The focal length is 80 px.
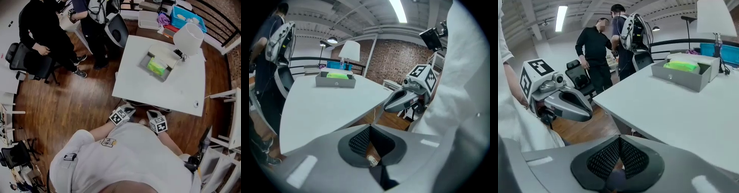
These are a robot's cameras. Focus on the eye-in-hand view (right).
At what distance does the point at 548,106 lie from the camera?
12.3cm

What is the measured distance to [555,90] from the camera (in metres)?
0.154

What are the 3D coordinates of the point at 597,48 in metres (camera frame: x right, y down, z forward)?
(-0.307, -0.710, 1.010)

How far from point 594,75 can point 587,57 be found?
30.4 cm

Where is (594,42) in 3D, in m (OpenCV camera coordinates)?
(-0.348, -0.783, 0.964)

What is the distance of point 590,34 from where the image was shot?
896 mm

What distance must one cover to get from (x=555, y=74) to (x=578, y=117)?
0.122 meters

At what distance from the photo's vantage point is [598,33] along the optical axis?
0.954 meters

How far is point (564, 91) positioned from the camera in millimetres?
170

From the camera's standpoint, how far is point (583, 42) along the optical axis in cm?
92.2

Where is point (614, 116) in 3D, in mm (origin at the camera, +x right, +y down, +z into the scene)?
(-14, 63, 236)

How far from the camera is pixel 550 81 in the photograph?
0.145 metres

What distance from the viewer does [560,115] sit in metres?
0.124

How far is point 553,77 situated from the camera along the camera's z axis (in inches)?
5.85
